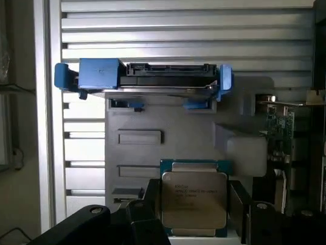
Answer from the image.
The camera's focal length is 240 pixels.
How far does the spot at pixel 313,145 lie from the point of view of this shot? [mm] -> About 288 millimeters from the camera.
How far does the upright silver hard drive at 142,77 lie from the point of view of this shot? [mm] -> Its depth is about 161 millimeters.
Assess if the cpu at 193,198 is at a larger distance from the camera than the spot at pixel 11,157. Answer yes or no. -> No.
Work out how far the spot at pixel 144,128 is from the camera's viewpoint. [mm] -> The camera is 311 millimeters from the spot at pixel 144,128.
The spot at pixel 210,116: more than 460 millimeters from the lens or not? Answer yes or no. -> No.
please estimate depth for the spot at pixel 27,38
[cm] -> Looks like 114.7 centimeters.
